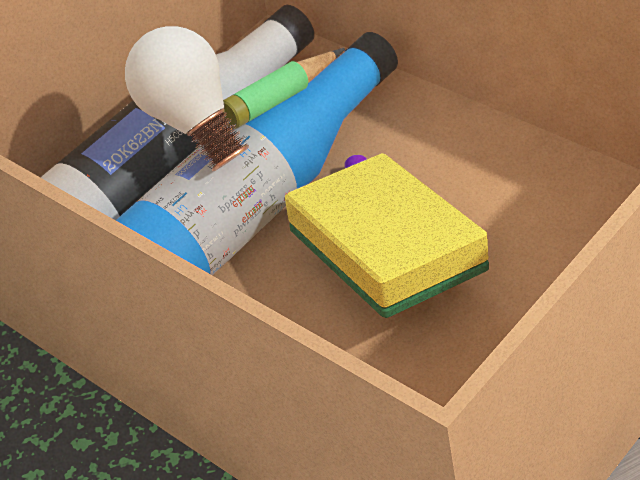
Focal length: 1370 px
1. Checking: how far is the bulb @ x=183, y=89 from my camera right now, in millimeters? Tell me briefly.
Somewhere near 738 mm.
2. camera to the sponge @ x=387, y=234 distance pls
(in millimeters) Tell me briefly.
Approximately 726 mm.
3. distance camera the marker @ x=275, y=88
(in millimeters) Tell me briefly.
Maybe 786 mm.
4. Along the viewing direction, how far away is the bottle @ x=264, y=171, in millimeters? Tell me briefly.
780 mm or so.
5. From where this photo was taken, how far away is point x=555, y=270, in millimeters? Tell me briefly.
It's about 760 mm away.
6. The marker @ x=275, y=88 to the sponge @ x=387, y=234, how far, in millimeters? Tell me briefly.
That's roughly 120 mm.
